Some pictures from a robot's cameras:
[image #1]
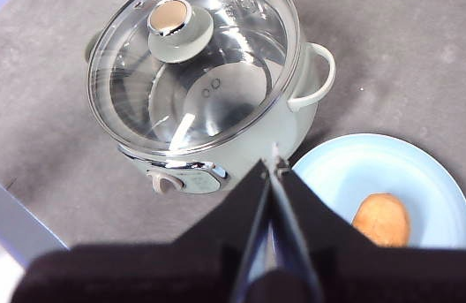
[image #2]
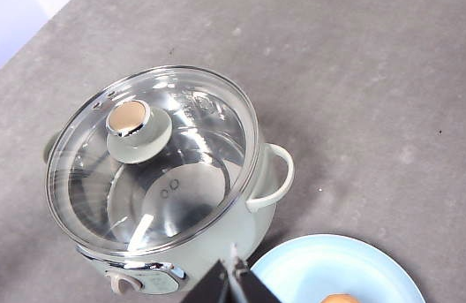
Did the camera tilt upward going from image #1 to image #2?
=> yes
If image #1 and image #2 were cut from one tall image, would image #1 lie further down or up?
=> down
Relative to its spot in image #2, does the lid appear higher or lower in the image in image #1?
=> higher
